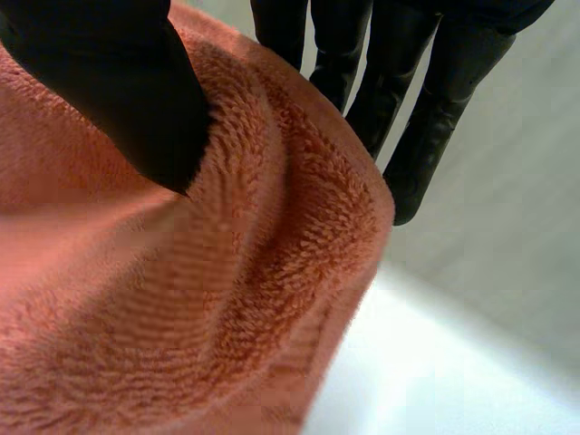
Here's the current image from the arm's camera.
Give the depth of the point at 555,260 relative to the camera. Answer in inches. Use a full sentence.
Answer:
The depth of the point at 555,260 is 19.6 in.
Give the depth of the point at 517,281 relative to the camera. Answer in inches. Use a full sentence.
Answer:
The depth of the point at 517,281 is 20.8 in.
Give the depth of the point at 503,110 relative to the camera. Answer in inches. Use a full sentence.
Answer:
The depth of the point at 503,110 is 19.8 in.
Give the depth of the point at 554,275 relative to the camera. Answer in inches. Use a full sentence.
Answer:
The depth of the point at 554,275 is 19.7 in.
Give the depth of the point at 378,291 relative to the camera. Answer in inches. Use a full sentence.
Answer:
The depth of the point at 378,291 is 18.8 in.
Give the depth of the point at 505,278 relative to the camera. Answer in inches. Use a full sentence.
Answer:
The depth of the point at 505,278 is 21.2 in.
